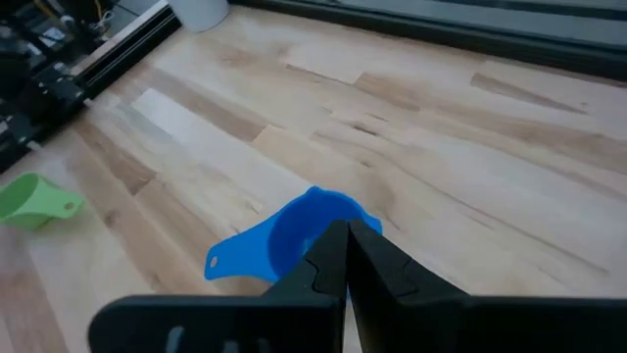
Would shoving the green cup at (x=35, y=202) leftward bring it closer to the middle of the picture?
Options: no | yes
no

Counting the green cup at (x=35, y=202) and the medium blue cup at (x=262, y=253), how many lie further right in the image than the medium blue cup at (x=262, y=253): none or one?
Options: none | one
none

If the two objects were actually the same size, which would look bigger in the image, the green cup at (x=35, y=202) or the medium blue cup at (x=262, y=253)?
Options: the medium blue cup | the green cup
the medium blue cup

